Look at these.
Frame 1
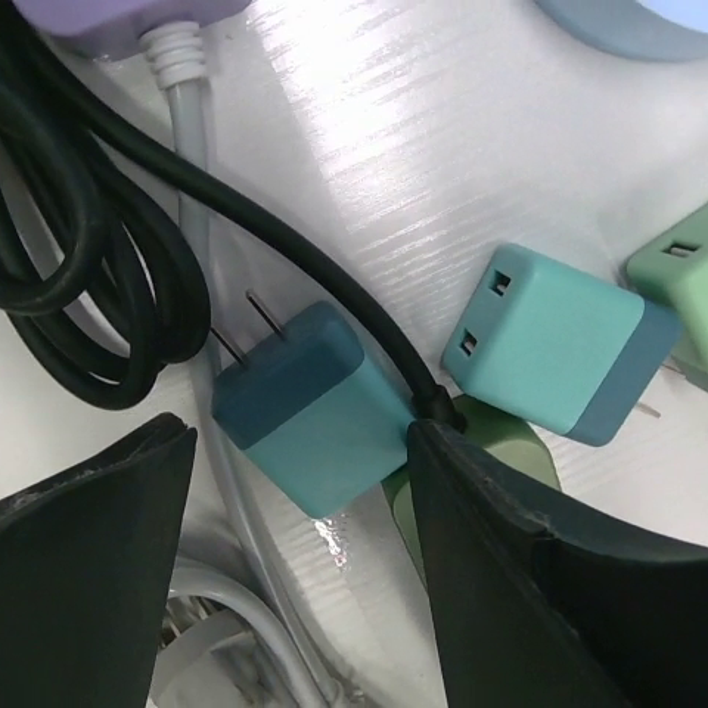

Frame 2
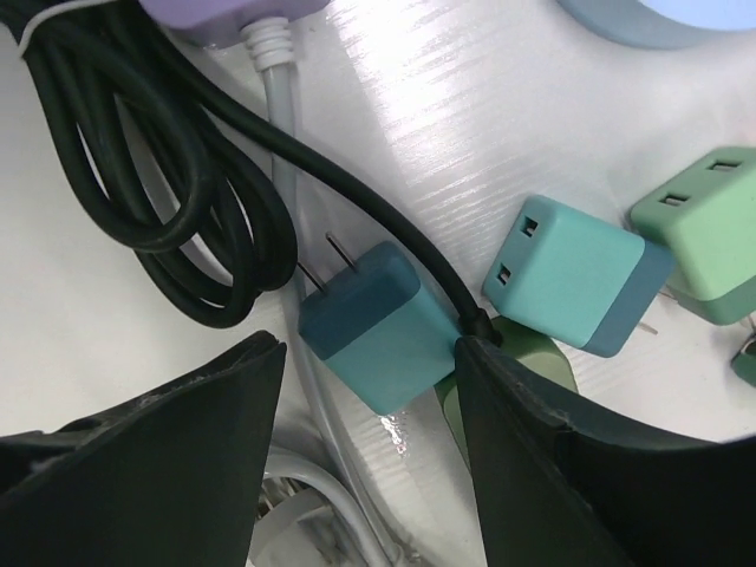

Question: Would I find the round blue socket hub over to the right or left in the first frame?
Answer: right

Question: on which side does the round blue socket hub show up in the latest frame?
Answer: right

